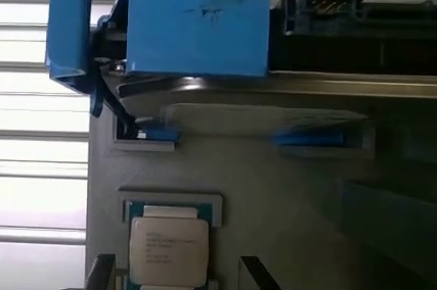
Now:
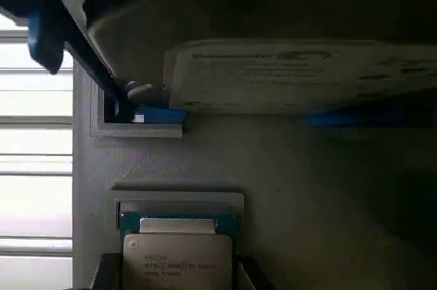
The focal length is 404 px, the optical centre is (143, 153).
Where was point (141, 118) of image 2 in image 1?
[144, 136]
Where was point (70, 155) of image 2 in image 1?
[85, 163]
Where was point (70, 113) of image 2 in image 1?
[86, 130]
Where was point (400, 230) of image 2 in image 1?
[345, 227]
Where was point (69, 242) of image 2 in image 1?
[83, 233]
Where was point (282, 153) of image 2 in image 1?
[253, 165]
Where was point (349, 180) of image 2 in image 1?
[305, 187]
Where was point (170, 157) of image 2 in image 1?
[165, 166]
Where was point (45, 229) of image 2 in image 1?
[64, 222]
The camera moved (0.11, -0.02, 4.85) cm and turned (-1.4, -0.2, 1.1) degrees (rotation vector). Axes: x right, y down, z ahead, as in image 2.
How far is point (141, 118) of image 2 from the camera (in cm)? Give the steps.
Same point in image 1: (144, 136)
Lens distortion: small
Without the rotation = (144, 136) rotated by (1.4, 0.2, -1.1) degrees = (145, 126)
Disparity in y = 126 - 118 = 8 px, too small to triangulate
Depth by eye ~ 17.1 cm
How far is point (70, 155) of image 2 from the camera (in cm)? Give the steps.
Same point in image 1: (85, 163)
Lens distortion: small
Without the rotation = (85, 163) rotated by (1.4, 0.2, -1.1) degrees = (87, 154)
Disparity in x = 87 - 70 = 17 px
Pixels from centre = 87 - 143 = -56 px
Depth = (focal length * move right - pixels from centre * move ahead) / disparity = (404 * 0.11 - (-56) * 4.85) / 17 = (44.44 - (-271.6)) / 17 = 316.04 / 17 = 18.6 cm
